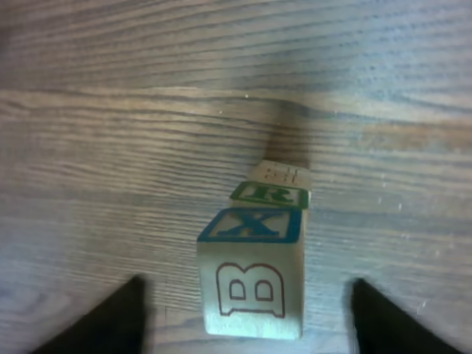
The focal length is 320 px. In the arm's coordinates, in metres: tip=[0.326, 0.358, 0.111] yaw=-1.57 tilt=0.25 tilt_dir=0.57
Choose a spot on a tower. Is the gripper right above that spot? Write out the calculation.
Tower: pixel (251, 285)
Going straight down, the gripper lands at: (256, 292)
Offset right in the image ≈ 0.000 m
Offset up in the image ≈ 0.006 m
Image right, in the arm's axes = (cos(yaw), sin(yaw)) = (cos(-1.57), sin(-1.57)) = (0.001, -1.000)
Image up, in the arm's axes = (-sin(yaw), cos(yaw)) = (1.000, 0.001)
Move = offset right × image right + offset up × image up = 0.000 × (0.001, -1.000) + 0.006 × (1.000, 0.001) = (0.006, 0.000) m
Goal = tip + move = (0.326, 0.358) + (0.006, 0.000) = (0.332, 0.358) m
Length of the move = √(0.006² + 0.000²) = 0.006 m
Lined up (within 0.02 m)? 0.006 < 0.02, so yes
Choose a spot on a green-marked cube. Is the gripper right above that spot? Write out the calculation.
Green-marked cube: pixel (272, 193)
Going straight down, the gripper lands at: (256, 292)
Offset right in the image ≈ 0.001 m
Offset up in the image ≈ 0.019 m
Image right, in the arm's axes = (cos(yaw), sin(yaw)) = (cos(-1.57), sin(-1.57)) = (0.001, -1.000)
Image up, in the arm's axes = (-sin(yaw), cos(yaw)) = (1.000, 0.001)
Move = offset right × image right + offset up × image up = 0.001 × (0.001, -1.000) + 0.019 × (1.000, 0.001) = (0.019, -0.001) m
Goal = tip + move = (0.326, 0.358) + (0.019, -0.001) = (0.345, 0.357) m
Length of the move = √(0.019² + (-0.001)²) = 0.019 m
Lined up (within 0.02 m)? 0.019 < 0.02, so yes
